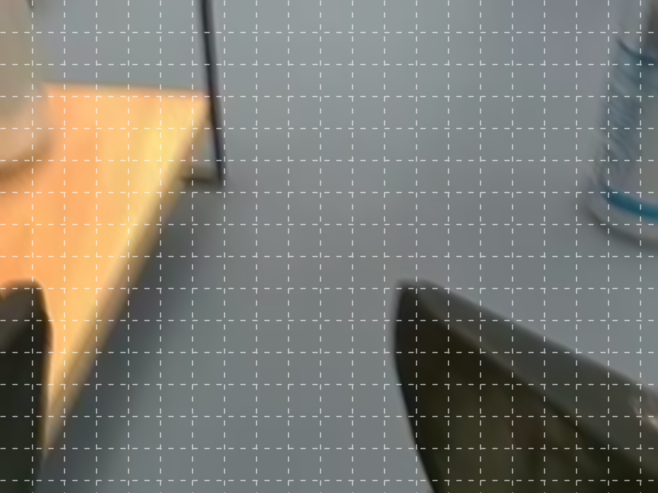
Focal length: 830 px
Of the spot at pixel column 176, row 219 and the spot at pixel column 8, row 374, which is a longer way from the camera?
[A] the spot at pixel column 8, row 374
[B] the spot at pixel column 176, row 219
B
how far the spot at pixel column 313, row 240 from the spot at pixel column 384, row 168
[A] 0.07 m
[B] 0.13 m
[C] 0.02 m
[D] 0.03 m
A
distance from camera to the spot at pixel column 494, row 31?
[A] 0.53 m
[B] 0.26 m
A
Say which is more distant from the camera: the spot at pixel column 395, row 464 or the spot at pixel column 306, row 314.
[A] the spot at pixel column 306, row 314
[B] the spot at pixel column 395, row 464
A
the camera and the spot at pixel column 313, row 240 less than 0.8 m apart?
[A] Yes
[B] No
A
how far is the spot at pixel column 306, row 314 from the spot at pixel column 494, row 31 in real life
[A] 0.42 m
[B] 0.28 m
B
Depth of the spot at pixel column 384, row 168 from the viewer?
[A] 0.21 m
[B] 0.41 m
B
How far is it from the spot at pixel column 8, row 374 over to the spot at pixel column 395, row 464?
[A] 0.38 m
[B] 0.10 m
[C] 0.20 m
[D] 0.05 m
C
